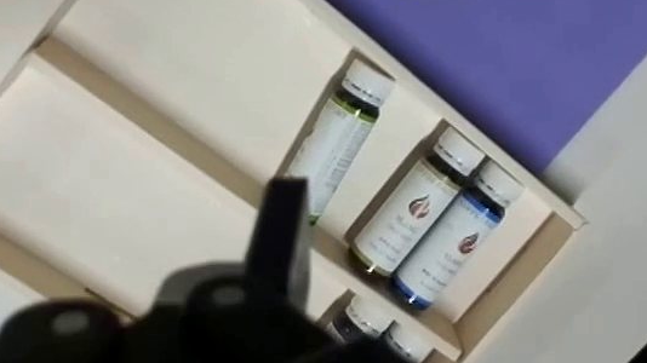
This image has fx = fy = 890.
Q: Where along the depth axis is the point at <437, 345>, counting from the camera, in cm? Round it.
A: 43 centimeters
Q: Find the depth of the point at <82, 225>. In cm, please. Round it.
A: 42 centimeters
Q: The point at <437, 345> from the purple mat at pixel <635, 3>, distance, in cm? Round it.
A: 19 centimeters
Q: What's the distance from my viewpoint to the point at <412, 12>, in cm? Round it.
A: 40 centimeters
Q: Estimate how far from the lens the purple mat at pixel <635, 3> is. In cm, please. Round it.
A: 41 centimeters
Q: Compute the depth of the point at <601, 71> in camera coordinates. In cm, please. Round it.
A: 42 centimeters
Q: Checking: how far is the point at <412, 12> from the point at <222, 38>, in cm? Round it.
A: 9 centimeters
Q: How far back from the lens is the point at <116, 258>, in cm? Round it.
A: 43 centimeters
